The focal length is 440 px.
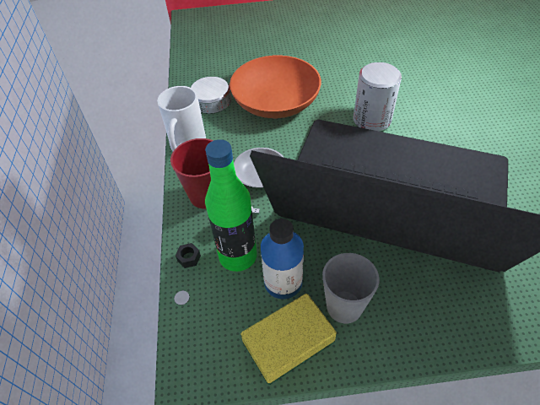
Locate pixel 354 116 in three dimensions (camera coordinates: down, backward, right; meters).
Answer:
(-0.167, -0.856, 0.164)

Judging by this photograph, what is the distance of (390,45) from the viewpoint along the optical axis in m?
1.03

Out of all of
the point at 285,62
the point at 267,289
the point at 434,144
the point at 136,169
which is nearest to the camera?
the point at 267,289

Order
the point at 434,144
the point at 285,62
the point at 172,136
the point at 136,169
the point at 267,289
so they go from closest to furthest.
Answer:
the point at 267,289 < the point at 172,136 < the point at 434,144 < the point at 285,62 < the point at 136,169

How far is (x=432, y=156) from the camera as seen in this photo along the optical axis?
2.594 ft

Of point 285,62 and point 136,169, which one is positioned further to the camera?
point 136,169

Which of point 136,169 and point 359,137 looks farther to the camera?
point 136,169

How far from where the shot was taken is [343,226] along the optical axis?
2.237ft

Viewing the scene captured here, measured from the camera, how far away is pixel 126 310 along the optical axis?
148.3 centimetres

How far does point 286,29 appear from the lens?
1.09m

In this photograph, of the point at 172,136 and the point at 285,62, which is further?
the point at 285,62

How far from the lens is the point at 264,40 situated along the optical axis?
1068 millimetres

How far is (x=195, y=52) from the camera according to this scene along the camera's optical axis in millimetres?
1046

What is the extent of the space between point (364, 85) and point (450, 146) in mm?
194

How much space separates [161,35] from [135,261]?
59.19 inches

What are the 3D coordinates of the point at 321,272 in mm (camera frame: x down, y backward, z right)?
(105, -668, 77)

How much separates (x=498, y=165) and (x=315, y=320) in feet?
1.45

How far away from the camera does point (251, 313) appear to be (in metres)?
0.63

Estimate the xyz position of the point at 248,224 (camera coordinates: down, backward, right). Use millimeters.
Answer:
(29, -602, -29)

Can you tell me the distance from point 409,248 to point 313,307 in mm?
191

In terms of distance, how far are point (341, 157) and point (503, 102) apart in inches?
14.67

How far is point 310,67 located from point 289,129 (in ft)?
0.49

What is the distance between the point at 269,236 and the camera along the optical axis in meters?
0.57
